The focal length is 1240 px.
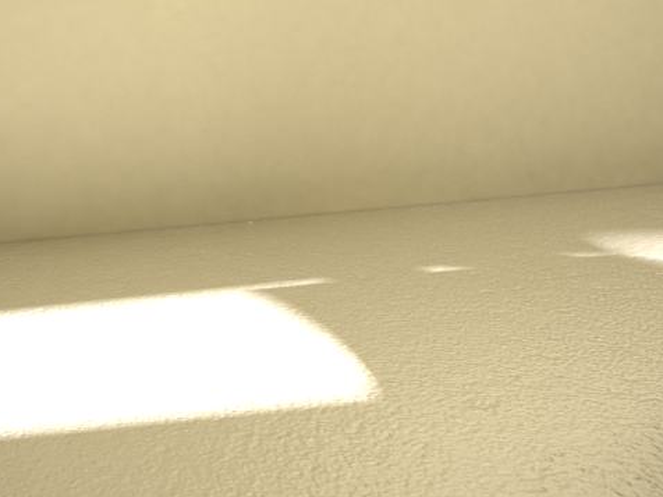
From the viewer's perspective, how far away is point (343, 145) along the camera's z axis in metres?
5.84

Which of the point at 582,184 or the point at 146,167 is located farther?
the point at 582,184

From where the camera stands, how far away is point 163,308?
14.4 feet

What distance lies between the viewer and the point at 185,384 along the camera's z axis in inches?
140

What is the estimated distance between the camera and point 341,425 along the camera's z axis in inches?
126

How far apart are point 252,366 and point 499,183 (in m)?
2.66

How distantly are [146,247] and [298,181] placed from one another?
2.80 feet

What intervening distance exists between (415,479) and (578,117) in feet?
11.6

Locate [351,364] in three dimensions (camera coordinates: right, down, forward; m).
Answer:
(0.06, 0.34, 3.68)

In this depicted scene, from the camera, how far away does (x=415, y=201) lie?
597 cm

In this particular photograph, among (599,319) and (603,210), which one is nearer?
(599,319)

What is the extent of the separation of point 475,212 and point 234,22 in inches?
55.6

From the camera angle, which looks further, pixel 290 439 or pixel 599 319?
pixel 599 319

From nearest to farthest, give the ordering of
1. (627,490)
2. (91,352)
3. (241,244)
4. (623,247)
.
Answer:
(627,490)
(91,352)
(623,247)
(241,244)

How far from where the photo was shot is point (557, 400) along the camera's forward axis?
3.32 meters

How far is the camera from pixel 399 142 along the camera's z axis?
5892 mm

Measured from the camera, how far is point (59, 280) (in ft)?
15.9

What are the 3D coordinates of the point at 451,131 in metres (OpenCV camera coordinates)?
(0.57, -0.56, 5.93)

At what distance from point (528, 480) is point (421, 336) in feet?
3.71

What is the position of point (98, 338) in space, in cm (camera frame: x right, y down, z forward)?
(-77, 30, 404)

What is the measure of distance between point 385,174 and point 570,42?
1.09m

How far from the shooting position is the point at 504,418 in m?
3.20

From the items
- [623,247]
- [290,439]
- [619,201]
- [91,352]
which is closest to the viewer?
[290,439]
